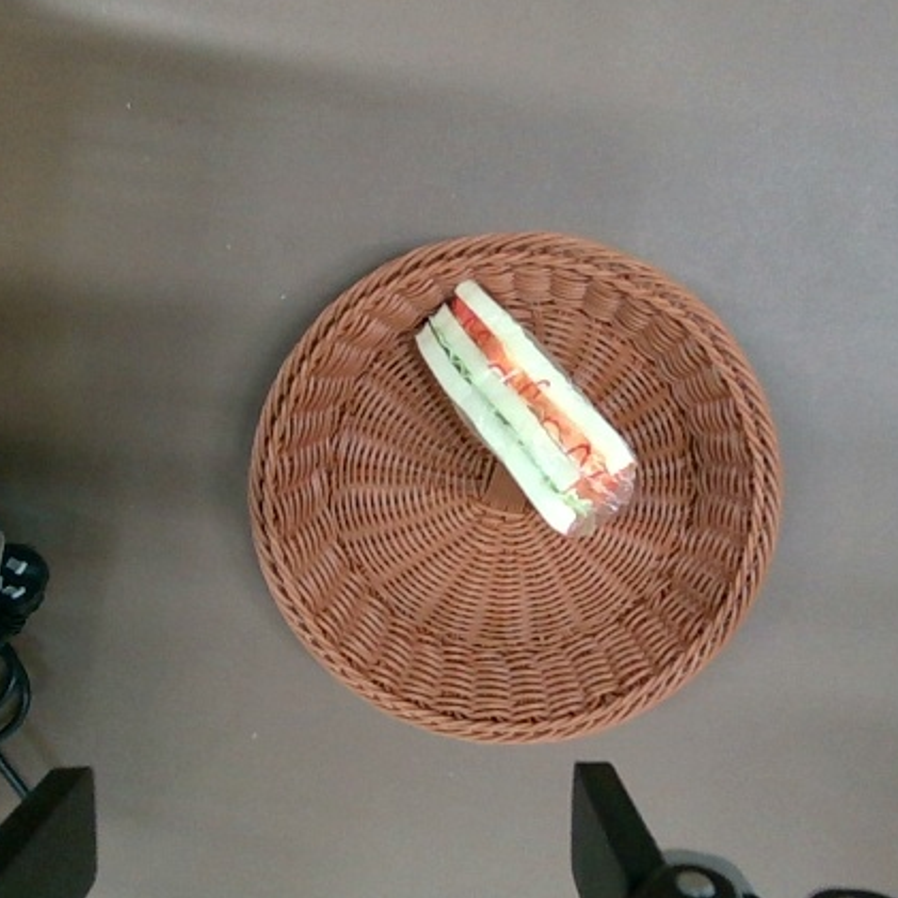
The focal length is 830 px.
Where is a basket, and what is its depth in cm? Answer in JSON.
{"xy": [408, 632], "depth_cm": 52.1}
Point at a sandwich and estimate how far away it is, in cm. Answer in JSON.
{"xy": [527, 408], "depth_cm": 40.5}
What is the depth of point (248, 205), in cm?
48.3
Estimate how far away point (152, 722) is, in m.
0.556
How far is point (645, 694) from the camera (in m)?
0.484
